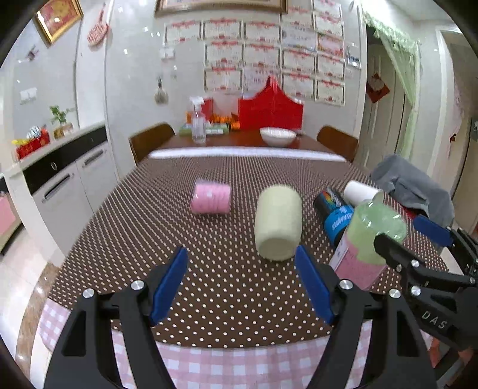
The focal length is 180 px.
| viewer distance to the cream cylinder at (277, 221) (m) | 0.247 |
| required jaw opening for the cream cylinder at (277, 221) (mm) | 72 |
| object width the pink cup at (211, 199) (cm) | 6.9 |
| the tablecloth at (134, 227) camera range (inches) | 12.5 |
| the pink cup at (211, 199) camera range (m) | 0.331 |
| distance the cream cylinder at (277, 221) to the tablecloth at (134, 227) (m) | 0.267 |
